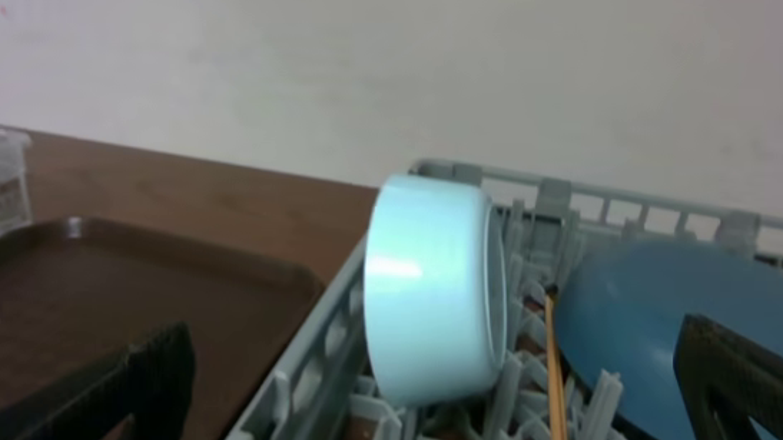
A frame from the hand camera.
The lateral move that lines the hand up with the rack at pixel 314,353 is 7 cm to the left.
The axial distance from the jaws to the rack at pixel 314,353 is 11 cm.
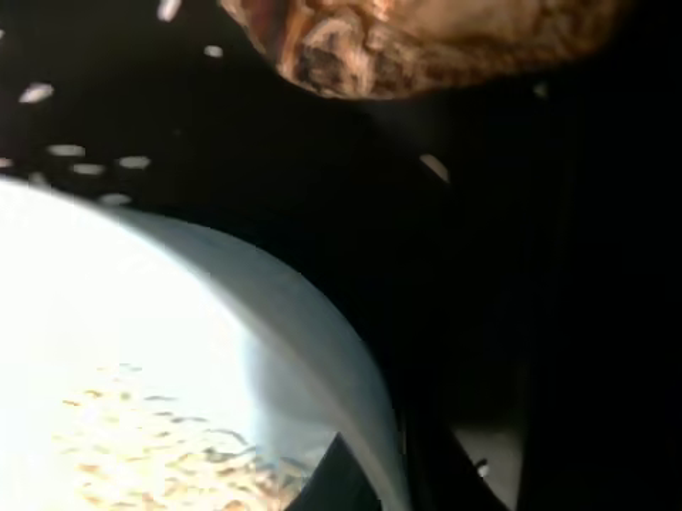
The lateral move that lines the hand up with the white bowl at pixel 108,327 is 6 cm to the left.
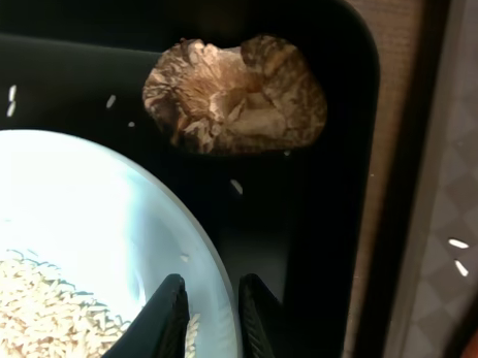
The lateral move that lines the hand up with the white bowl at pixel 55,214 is 5 cm to the left.
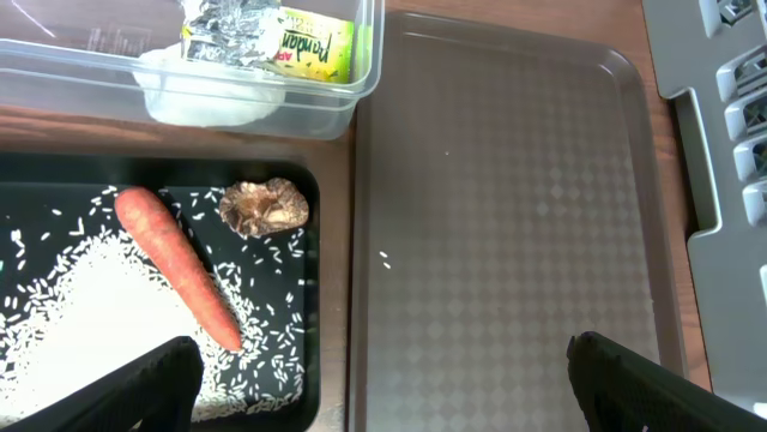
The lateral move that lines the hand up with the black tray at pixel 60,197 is 23 cm to the left.
